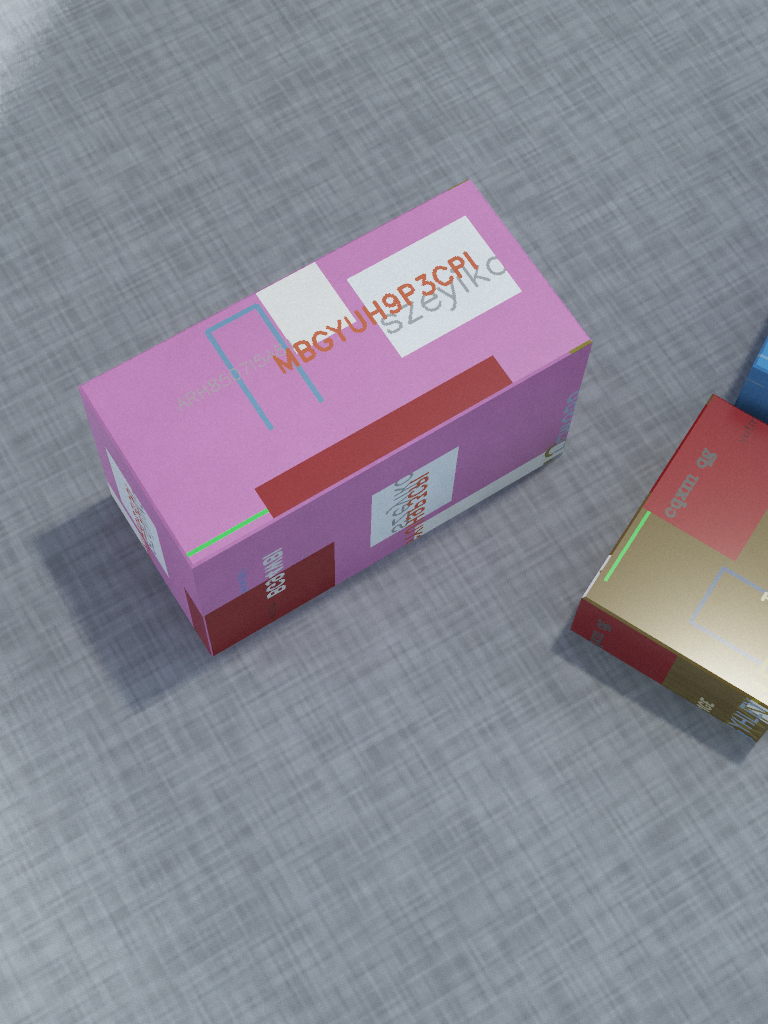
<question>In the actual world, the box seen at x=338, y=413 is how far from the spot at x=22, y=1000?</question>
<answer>Approx. 19.5 cm.</answer>
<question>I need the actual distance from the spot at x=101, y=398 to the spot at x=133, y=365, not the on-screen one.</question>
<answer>Approx. 1.4 cm.</answer>
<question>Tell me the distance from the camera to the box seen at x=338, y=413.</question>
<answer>Approx. 50.6 cm.</answer>
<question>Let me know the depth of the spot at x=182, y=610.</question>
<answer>Approx. 56.7 cm.</answer>
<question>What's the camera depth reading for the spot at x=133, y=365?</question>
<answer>Approx. 51.0 cm.</answer>
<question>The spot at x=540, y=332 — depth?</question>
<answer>Approx. 51.7 cm.</answer>
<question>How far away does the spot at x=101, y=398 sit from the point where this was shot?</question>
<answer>Approx. 50.6 cm.</answer>
